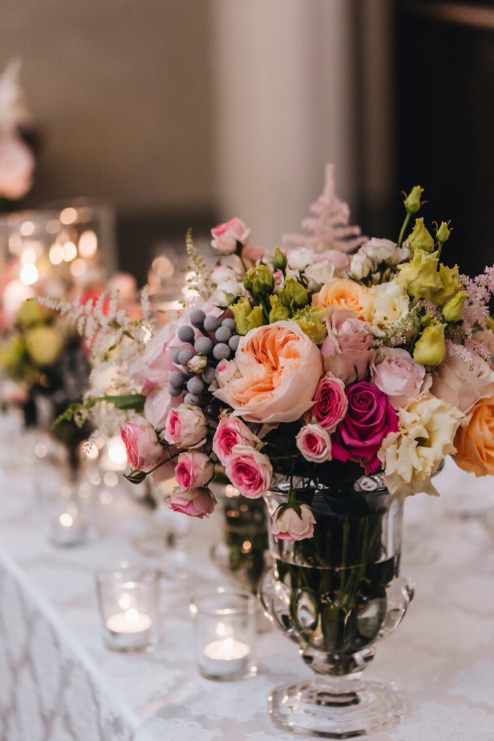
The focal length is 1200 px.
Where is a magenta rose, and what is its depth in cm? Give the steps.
Location: (364, 426)
Edges: (355, 460), (373, 385)
Apparent size = √((373 − 355)² + (460 − 385)²) = 77 px
True size ≈ 5.3 cm
Distance = focal length × true size ÷ apparent size = 1200 × 5.3 ÷ 77 = 82.6 cm
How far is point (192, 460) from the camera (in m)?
0.85
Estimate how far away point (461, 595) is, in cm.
112.5
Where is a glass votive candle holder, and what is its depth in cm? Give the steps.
Location: (225, 634)
Edges: (221, 586), (227, 681)
Apparent size = √((227 − 221)² + (681 − 586)²) = 95 px
True size ≈ 7.7 cm
Distance = focal length × true size ÷ apparent size = 1200 × 7.7 ÷ 95 = 97.3 cm
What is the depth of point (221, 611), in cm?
98.3
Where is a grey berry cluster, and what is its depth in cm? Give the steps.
Location: (200, 355)
Edges: (184, 401), (218, 318)
Apparent size = √((218 − 184)² + (401 − 318)²) = 90 px
True size ≈ 6.4 cm
Distance = focal length × true size ÷ apparent size = 1200 × 6.4 ÷ 90 = 85.3 cm
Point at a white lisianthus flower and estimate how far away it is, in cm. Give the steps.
Location: (418, 445)
Edges: (394, 496), (441, 399)
Apparent size = √((441 − 394)² + (496 − 399)²) = 108 px
True size ≈ 7.3 cm
Distance = focal length × true size ÷ apparent size = 1200 × 7.3 ÷ 108 = 81.1 cm
